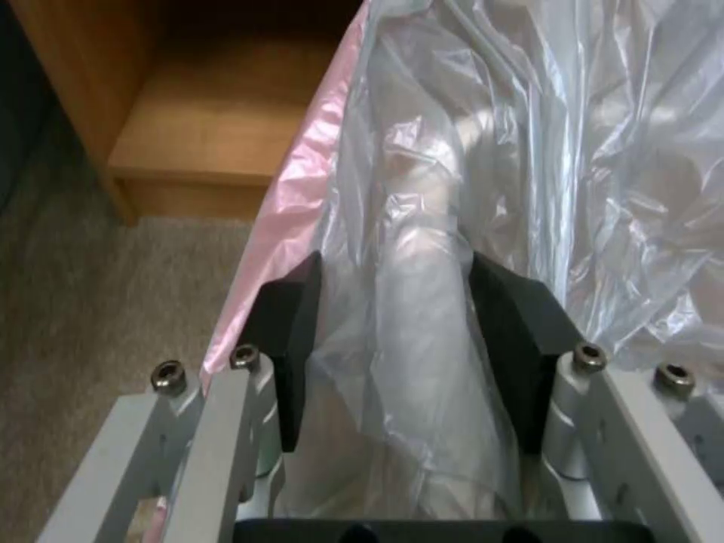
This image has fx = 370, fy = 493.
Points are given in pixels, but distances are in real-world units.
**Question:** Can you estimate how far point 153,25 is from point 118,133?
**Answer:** 12cm

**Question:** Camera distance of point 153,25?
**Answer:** 43cm

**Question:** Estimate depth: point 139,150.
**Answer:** 38cm

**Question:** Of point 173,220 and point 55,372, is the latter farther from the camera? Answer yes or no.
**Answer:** No

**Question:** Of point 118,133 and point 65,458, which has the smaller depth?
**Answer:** Point 65,458

